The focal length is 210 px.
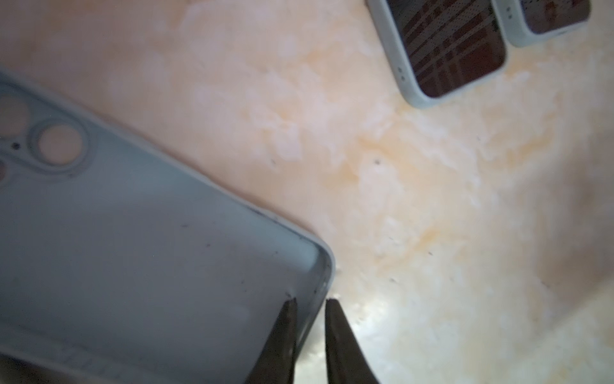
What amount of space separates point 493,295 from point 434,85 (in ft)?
0.401

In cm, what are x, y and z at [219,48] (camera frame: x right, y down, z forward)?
(-4.0, -5.7, 9.4)

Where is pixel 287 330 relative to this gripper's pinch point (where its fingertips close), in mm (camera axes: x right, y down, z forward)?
(-8, -6, -20)

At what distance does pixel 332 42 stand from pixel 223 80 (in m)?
0.056

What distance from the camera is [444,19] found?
114 millimetres

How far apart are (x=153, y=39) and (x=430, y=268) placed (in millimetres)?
166

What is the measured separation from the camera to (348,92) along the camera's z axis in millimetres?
109

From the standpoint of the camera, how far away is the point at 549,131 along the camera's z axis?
149 millimetres

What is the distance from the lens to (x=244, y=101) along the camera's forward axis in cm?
9.6

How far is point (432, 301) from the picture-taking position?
11.9cm

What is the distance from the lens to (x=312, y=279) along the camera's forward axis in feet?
0.334

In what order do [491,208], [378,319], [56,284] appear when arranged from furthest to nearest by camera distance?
[491,208] → [378,319] → [56,284]

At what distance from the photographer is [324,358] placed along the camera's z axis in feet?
0.336

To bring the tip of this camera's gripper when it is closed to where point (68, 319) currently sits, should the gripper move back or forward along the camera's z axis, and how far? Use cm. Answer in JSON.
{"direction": "back", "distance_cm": 1.8}

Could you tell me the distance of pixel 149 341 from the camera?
8.2cm

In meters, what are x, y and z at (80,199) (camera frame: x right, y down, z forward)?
(-0.083, 0.003, 0.077)

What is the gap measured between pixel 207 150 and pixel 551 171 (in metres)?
0.217

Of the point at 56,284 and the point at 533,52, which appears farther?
the point at 533,52

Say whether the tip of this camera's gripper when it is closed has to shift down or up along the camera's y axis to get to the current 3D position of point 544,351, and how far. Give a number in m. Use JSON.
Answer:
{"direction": "down", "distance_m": 0.049}

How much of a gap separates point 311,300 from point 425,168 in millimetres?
89

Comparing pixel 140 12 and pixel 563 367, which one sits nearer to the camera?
pixel 140 12

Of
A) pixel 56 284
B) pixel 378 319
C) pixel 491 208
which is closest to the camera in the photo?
pixel 56 284

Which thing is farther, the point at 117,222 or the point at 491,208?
the point at 491,208

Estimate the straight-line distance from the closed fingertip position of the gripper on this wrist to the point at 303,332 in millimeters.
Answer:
13

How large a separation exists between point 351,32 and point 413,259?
0.116 meters

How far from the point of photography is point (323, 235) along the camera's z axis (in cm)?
10.4

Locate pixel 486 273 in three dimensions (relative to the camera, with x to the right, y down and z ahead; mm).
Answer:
(106, 48, 131)
